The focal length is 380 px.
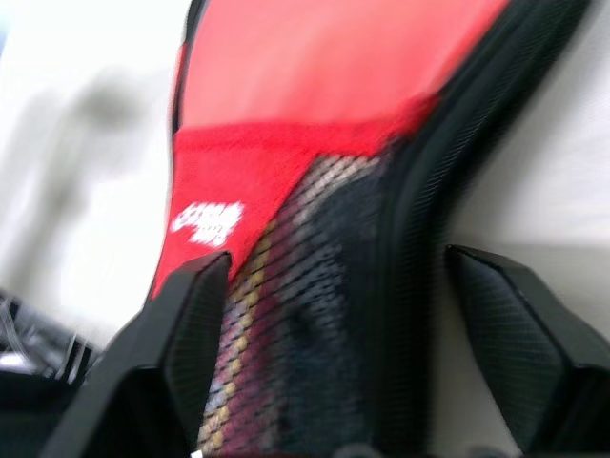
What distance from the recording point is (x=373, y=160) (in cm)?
9.8

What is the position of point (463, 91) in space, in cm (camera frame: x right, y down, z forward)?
(4.1, -3.4, 9.3)

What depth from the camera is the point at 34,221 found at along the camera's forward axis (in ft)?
0.999

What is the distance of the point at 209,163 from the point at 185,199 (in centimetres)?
1.7

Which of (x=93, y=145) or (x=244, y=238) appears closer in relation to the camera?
(x=244, y=238)

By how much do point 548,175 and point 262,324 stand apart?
8.7 centimetres

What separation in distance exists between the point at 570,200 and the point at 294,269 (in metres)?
0.074

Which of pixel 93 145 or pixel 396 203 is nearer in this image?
pixel 396 203

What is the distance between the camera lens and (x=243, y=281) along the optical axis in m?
0.115

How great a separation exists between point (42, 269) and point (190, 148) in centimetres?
20.5

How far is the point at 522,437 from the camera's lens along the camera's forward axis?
0.070 m

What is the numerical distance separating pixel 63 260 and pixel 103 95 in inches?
4.96

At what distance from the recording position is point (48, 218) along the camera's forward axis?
29.3 centimetres

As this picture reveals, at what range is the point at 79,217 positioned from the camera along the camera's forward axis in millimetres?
265

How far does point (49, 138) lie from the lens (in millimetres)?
321

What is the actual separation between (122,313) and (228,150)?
0.430ft

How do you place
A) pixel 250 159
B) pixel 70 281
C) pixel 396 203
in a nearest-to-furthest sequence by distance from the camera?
pixel 396 203
pixel 250 159
pixel 70 281

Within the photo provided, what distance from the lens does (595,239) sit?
0.298ft

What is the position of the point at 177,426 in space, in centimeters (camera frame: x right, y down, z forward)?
(-2.2, 3.5, 6.5)

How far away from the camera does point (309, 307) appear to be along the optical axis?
0.101 meters

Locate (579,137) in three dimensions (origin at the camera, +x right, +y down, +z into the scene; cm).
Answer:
(7.2, -2.3, 9.5)

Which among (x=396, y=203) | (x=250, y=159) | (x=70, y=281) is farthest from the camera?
(x=70, y=281)
